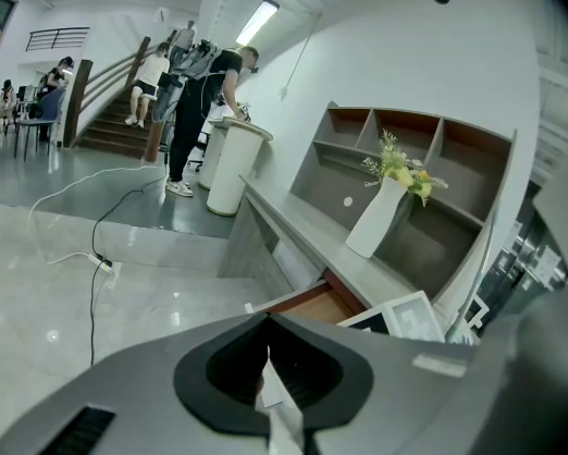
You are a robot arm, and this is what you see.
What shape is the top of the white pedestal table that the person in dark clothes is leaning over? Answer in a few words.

Round

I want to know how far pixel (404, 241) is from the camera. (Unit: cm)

59.2cm

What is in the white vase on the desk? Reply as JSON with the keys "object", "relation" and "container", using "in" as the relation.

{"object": "flowers", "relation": "in", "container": "white vase"}

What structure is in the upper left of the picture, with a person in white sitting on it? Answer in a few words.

A staircase

